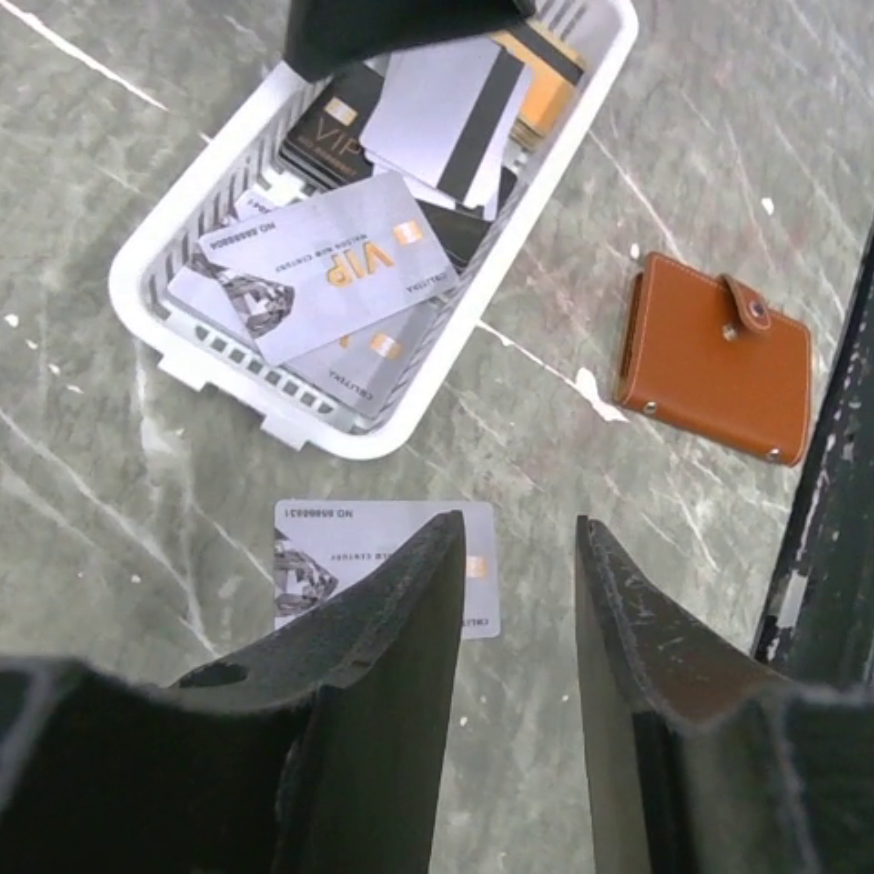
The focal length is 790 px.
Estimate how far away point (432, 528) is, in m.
0.135
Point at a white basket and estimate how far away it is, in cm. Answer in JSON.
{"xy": [208, 359], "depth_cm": 24.4}
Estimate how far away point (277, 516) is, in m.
0.283
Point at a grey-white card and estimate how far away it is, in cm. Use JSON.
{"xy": [335, 536], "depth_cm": 29.1}
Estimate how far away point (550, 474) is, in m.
0.340
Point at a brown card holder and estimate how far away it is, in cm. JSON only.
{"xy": [716, 354], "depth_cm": 38.4}
